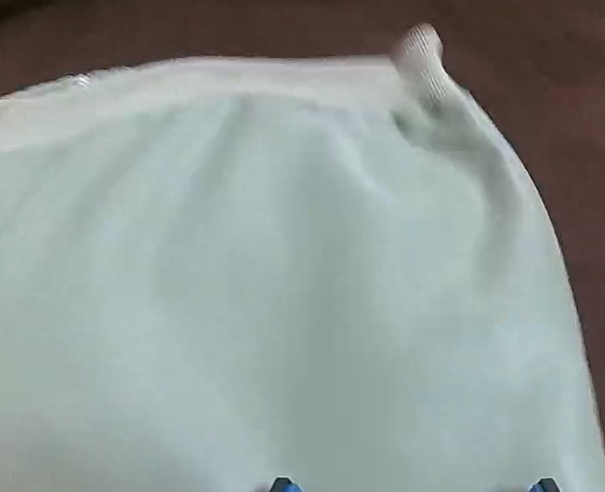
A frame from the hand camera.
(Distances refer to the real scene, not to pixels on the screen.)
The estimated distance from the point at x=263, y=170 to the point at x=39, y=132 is 5.6 inches.
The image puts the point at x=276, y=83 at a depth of 9.5 inches.
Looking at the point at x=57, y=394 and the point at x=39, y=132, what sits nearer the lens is the point at x=57, y=394.
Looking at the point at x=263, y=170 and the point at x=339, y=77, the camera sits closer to the point at x=263, y=170.
